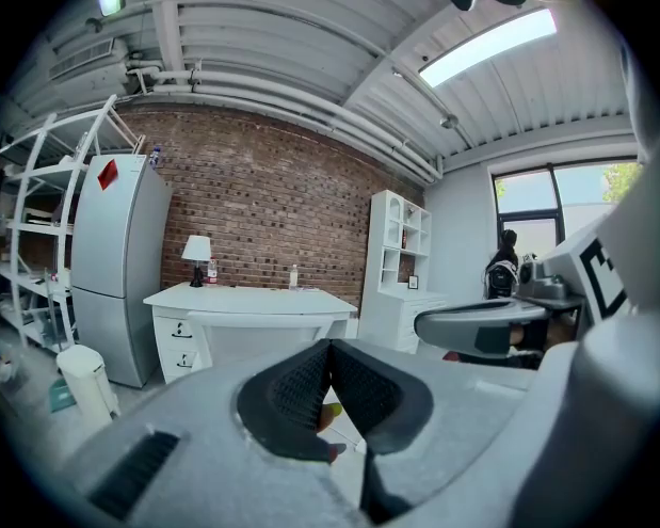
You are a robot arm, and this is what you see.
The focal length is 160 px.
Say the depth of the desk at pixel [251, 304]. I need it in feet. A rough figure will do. I'd estimate 3 ft.
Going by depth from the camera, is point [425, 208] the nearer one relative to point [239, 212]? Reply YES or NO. NO.
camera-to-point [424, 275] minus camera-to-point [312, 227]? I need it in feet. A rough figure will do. Roughly 2 ft.
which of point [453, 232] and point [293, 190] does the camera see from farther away point [453, 232]
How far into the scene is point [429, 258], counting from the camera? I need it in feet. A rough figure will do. 7 ft from the camera.
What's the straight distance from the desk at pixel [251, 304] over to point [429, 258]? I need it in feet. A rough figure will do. That's roughly 8 ft.
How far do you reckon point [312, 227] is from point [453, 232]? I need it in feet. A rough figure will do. I get 7 ft.
